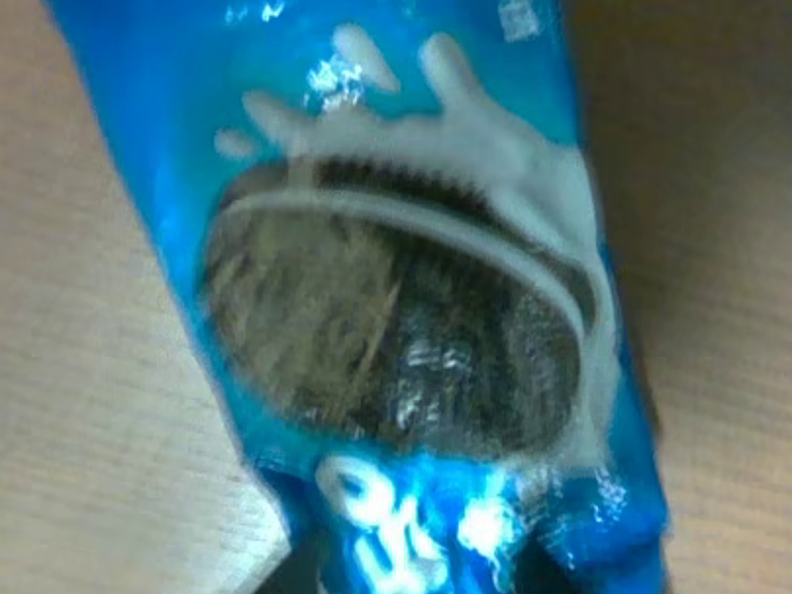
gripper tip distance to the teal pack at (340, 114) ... 0.064 m
